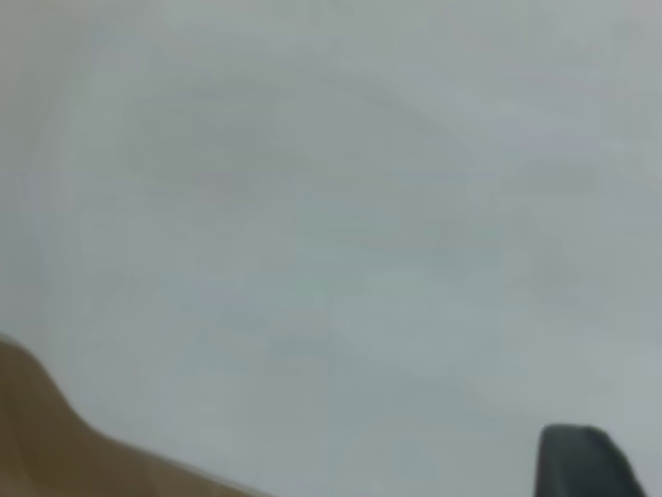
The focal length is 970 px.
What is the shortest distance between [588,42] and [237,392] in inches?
9.45

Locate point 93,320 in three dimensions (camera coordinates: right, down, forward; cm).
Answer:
(-10.5, 3.2, 42.3)

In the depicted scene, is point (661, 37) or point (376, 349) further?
point (661, 37)

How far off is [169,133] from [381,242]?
0.370 feet

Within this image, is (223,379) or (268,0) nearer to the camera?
(223,379)

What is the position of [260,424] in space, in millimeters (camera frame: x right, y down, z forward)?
(-30, 75, 410)

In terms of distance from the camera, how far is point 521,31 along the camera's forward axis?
1.576 feet

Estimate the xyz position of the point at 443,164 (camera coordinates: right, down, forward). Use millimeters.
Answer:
(52, -39, 455)

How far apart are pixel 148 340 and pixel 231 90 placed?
5.05 inches

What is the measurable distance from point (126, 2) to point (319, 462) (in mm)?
244

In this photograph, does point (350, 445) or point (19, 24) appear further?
point (19, 24)

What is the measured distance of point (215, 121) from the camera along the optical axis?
1.502 ft

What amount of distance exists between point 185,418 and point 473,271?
0.469ft

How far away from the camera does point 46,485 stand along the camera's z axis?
147.9 centimetres

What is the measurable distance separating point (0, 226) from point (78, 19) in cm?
11.2

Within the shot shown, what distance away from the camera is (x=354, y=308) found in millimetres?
429

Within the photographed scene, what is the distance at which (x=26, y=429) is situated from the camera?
1.50 metres

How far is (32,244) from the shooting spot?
0.43 meters

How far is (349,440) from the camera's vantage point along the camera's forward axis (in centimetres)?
41.0

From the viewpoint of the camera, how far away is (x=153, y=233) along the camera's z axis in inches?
17.23

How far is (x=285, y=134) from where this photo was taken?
457mm
